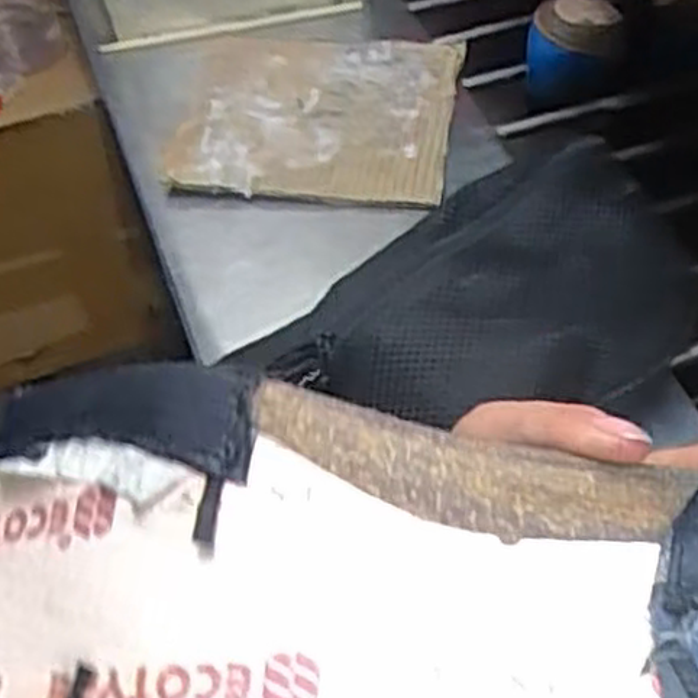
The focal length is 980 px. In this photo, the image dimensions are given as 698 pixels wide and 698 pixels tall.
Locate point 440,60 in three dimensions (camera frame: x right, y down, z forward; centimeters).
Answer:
(7.2, -21.1, 74.5)

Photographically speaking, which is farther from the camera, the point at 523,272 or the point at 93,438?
the point at 523,272

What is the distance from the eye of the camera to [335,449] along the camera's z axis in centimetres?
16.9

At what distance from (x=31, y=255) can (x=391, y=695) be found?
2.804 ft

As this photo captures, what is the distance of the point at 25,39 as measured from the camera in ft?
3.288

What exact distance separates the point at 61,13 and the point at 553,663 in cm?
95.0

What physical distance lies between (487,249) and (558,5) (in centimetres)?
34.3

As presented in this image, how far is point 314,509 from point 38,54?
93.8 cm

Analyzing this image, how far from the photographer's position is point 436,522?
0.160m

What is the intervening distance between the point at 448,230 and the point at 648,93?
37.5 cm

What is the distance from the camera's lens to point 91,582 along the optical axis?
6.81 inches

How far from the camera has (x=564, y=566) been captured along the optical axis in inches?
6.07

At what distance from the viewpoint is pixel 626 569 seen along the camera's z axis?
0.153 m

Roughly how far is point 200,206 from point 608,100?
326 millimetres

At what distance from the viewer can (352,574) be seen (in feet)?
0.514

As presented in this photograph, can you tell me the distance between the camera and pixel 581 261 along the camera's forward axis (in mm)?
479

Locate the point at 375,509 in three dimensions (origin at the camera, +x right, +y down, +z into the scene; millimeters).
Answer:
(5, 26, 162)

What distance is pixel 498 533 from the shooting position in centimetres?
15.9

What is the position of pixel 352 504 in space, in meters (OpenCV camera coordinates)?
(0.001, 0.026, 0.163)
